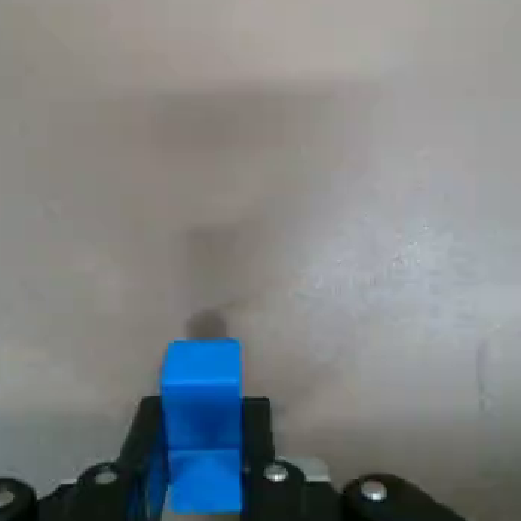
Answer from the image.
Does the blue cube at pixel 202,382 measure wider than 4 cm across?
No
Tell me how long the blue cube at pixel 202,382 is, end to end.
4.2 cm
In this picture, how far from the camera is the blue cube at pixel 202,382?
13.3 cm
